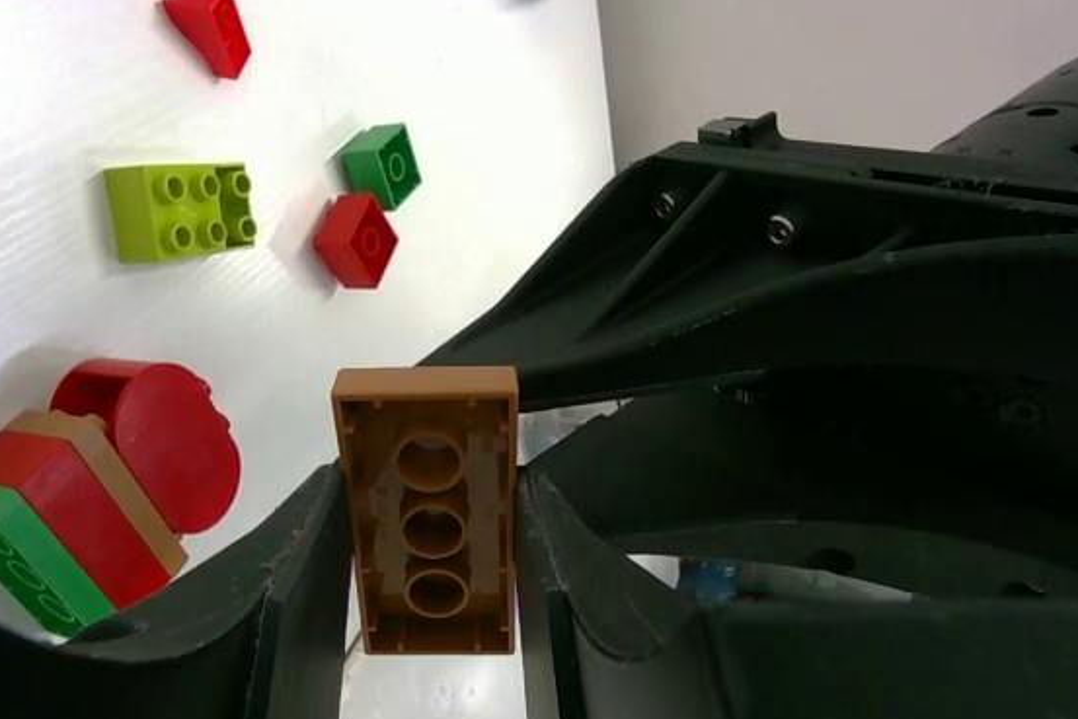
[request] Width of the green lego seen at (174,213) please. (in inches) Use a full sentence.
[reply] For the green lego seen at (174,213), the width is 1.1 in.
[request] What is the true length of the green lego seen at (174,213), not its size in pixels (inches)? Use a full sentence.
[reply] Measured end to end, the green lego seen at (174,213) is approximately 1.9 in.
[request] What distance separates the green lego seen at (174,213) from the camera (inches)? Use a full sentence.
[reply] Looking through the camera, the green lego seen at (174,213) is about 10.1 in away.
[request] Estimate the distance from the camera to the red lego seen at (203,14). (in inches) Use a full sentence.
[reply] The z-distance from the camera to the red lego seen at (203,14) is 10.5 in.
